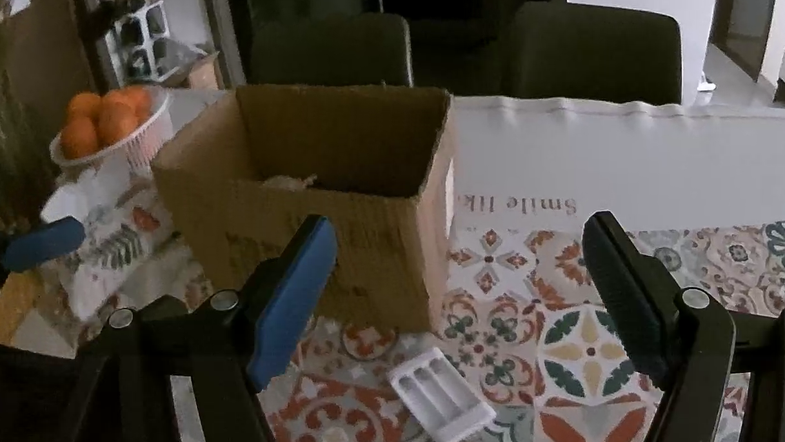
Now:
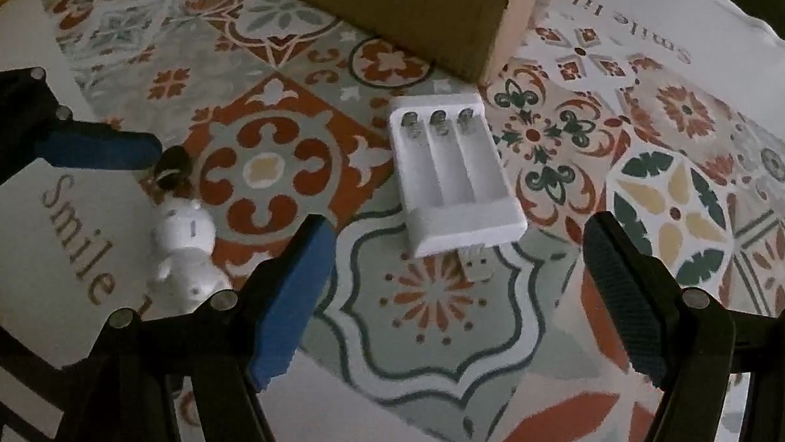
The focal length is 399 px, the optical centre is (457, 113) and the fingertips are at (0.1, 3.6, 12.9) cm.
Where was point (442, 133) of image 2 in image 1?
[424, 378]
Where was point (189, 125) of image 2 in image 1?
[271, 427]
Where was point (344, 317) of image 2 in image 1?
out of view
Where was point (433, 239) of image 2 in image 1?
[449, 440]
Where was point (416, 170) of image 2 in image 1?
[421, 408]
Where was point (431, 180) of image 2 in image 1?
[432, 411]
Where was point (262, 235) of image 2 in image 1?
out of view
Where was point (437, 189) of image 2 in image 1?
[438, 414]
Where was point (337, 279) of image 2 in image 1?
out of view
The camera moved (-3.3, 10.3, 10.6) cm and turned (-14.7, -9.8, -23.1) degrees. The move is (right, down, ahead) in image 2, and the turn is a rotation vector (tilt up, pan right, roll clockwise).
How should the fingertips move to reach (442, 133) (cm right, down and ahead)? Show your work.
Same point in image 1: (424, 378)
Lens distortion: too large to triangulate
Estimated depth ≈ 18.4 cm
Right of the camera = (x - centre x) · depth / focal length = (442 - 457) · 18.4 / 399 = -0.7 cm
Down from the camera = (y - centre y) · depth / focal length = (133 - 113) · 18.4 / 399 = 0.9 cm
From the fingertips = (right, down, depth) - fingertips = (-0.7, 0.9, 18.4) - (0.1, 3.6, 12.9) = (-0.8, -2.7, 5.5) cm
Would closing now pinch that exact spot? no
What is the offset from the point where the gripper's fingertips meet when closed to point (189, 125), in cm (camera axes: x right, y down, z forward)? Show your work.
Same point in image 1: (271, 427)
Lens distortion: too large to triangulate
Estimated depth ≈ 16.9 cm
Right of the camera ≈ -13.6 cm
Down from the camera ≈ 0.6 cm
From the fingertips = (right, down, depth) - fingertips = (-13.6, 0.6, 16.9) - (0.1, 3.6, 12.9) = (-13.7, -3.0, 4.0) cm
Would closing now pinch that exact spot? no
